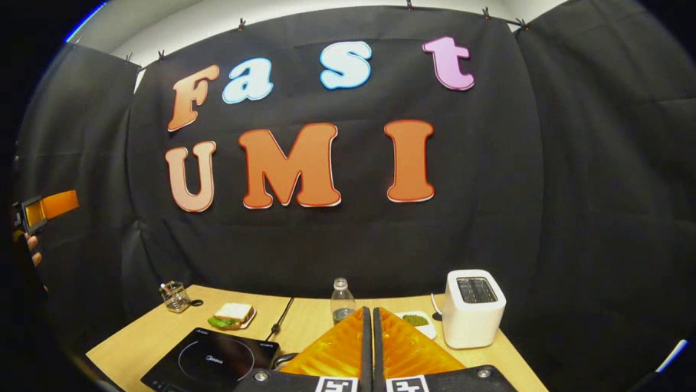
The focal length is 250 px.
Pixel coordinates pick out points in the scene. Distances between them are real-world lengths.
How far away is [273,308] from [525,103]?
124.2cm

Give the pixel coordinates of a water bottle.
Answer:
(339,301)

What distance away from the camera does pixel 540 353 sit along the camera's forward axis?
58.1 centimetres

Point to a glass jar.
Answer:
[174,296]

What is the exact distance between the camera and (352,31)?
0.725 m

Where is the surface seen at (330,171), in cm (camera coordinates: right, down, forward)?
(-5.6, -8.9, 77.9)

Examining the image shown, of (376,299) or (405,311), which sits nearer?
(405,311)

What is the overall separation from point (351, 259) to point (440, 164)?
1.535 feet

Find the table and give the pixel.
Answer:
(130, 354)

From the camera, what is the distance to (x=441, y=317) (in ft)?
1.913

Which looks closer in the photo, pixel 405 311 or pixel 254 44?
pixel 405 311

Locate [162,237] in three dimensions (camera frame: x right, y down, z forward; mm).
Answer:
(-814, 193, 828)

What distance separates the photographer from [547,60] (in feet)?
1.927

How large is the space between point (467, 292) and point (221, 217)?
0.832 metres

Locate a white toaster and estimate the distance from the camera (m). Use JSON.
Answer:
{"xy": [472, 306], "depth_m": 0.418}

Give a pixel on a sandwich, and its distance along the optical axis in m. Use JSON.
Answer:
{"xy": [230, 315], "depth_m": 0.579}

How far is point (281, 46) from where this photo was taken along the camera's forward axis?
745mm

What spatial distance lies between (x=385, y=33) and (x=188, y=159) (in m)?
0.920

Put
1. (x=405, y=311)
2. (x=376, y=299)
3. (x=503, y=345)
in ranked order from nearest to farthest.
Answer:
1. (x=503, y=345)
2. (x=405, y=311)
3. (x=376, y=299)

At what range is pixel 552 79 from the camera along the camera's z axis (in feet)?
1.956

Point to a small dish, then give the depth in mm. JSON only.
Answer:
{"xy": [415, 319], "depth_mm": 577}

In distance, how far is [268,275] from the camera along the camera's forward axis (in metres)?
0.836

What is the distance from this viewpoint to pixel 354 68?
2.438ft
